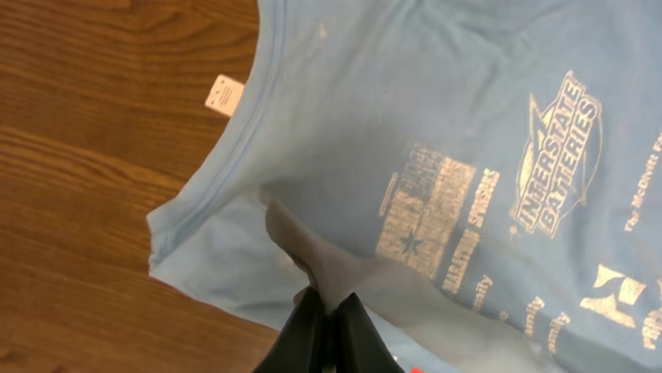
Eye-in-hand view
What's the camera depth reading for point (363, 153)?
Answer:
~25.6 centimetres
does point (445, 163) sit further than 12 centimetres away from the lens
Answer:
yes
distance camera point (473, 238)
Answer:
~25.4 centimetres
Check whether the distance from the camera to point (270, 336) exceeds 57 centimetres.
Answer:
no
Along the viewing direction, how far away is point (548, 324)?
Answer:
~25.2 centimetres
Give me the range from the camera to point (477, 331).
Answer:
~24.2 centimetres
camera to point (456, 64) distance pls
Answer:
~25.7 centimetres
